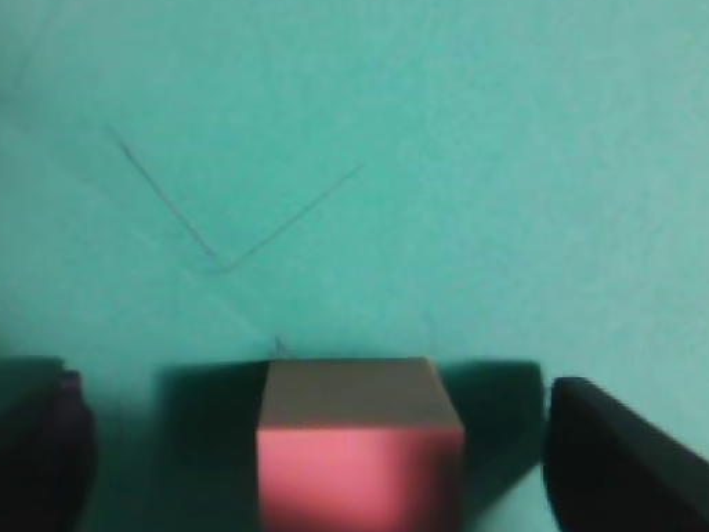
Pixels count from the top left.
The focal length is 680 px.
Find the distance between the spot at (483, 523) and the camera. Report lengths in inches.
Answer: ~5.3 in
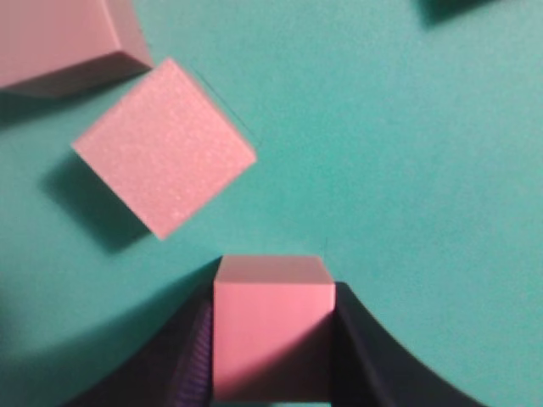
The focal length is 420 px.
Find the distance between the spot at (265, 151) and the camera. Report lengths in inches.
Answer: ~5.0 in
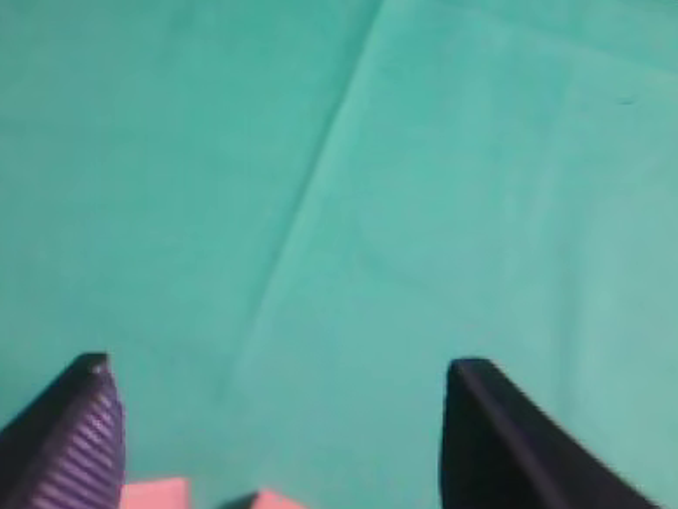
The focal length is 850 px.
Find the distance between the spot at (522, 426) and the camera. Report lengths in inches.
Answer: ~3.9 in
